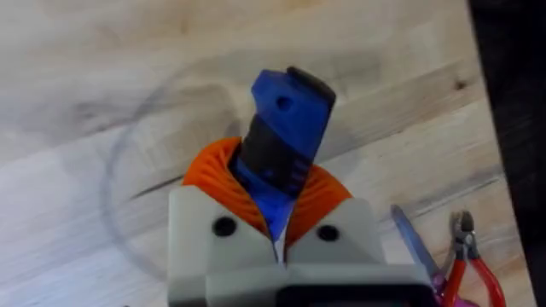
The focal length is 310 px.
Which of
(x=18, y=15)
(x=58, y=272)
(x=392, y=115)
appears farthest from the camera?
(x=392, y=115)

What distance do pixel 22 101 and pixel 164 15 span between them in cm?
12.8

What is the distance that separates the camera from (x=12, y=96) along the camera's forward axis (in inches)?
9.46

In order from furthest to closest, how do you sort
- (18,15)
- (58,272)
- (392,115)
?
1. (392,115)
2. (58,272)
3. (18,15)

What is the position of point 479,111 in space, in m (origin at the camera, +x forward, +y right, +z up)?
(0.339, 0.220, 0.041)

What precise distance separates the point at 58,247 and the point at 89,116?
11.2 cm

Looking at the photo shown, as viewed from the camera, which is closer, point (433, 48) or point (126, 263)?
point (126, 263)

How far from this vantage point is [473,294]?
0.35 m

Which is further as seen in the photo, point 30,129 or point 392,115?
point 392,115

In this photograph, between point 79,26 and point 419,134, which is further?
point 419,134

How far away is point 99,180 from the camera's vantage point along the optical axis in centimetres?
26.0

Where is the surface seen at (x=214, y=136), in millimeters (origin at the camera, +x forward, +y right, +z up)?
(277, -55, 11)

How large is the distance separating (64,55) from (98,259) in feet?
0.56

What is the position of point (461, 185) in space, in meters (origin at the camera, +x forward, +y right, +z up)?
(0.340, 0.201, -0.040)

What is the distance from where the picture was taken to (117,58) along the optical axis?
0.831ft

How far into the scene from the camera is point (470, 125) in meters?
0.34

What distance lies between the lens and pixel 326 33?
0.953ft

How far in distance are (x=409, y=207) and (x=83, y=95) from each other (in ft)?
1.06

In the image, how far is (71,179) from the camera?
255mm

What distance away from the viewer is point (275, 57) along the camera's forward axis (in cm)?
28.2

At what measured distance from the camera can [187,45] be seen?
26.4 cm

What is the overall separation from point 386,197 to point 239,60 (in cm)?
20.0

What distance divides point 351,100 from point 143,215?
21.8 cm
